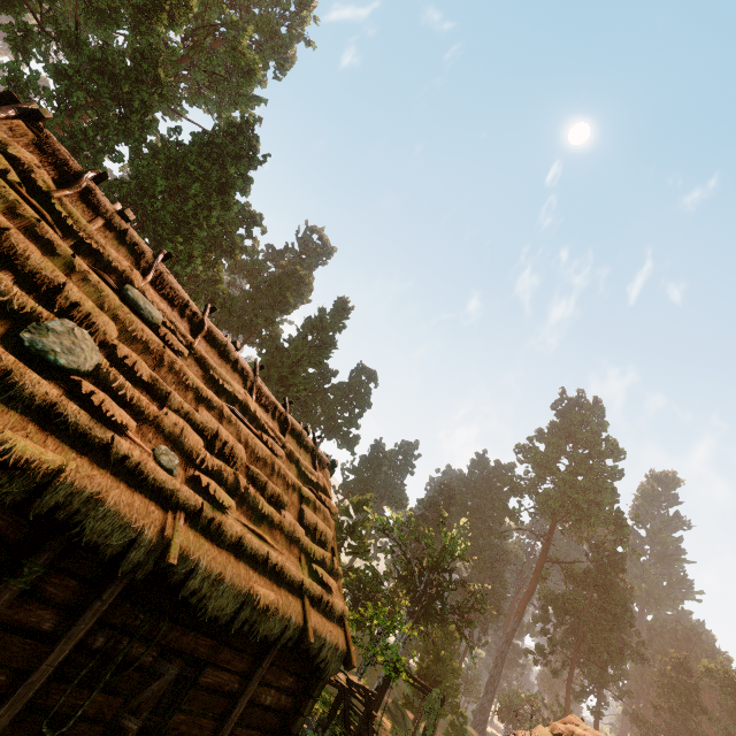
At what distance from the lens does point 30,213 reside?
19.4 ft

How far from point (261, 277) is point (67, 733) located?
4865cm

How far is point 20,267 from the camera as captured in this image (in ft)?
17.8

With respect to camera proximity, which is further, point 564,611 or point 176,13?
point 564,611

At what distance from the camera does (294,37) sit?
53.4m

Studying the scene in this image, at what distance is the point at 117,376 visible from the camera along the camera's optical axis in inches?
243

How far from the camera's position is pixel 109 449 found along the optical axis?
18.0ft

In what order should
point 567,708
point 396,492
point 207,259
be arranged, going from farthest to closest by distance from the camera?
point 396,492 > point 567,708 > point 207,259

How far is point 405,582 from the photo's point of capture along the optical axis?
28.4 metres

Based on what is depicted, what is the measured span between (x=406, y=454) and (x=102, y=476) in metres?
71.5

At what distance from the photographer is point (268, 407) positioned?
36.8ft

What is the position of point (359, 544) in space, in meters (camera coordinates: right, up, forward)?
(-0.88, -18.09, 37.72)

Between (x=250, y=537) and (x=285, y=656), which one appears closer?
(x=250, y=537)

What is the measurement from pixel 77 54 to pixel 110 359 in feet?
99.2

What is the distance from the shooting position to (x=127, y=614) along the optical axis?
566cm

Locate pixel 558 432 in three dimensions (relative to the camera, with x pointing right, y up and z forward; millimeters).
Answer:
(33811, -11543, 65375)

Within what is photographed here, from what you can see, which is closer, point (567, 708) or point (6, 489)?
point (6, 489)

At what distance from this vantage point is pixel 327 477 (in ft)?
43.9

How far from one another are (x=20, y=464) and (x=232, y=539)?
12.4ft

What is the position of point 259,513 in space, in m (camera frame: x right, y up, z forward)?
(-2.47, -3.30, 8.36)

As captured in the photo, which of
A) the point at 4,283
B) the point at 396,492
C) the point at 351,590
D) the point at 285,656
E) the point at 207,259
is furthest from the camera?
the point at 396,492

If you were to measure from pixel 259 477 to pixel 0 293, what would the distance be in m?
5.85

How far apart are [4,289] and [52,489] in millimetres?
2792
